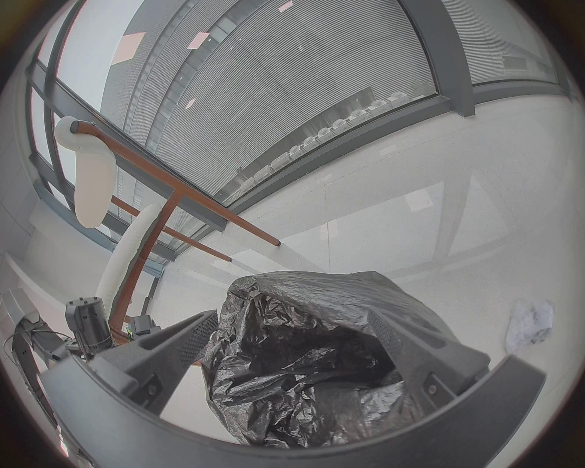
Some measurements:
depth of pixel (153,181)
I need it in cm. Maybe 72.8 cm.
Tell me how far into the scene pixel (256,174) sits, measured from the camera. I need it in cm. That's 87.2 cm.
Estimate the camera's range to pixel (349,123). I need it in cm. About 58.9 cm from the camera.
Roughly how far is pixel (153,181) from pixel (349,123) in the actual scene (cm)? 111.0 cm
I'm checking: pixel (278,202) further than 40 cm from the camera? Return a boolean. true
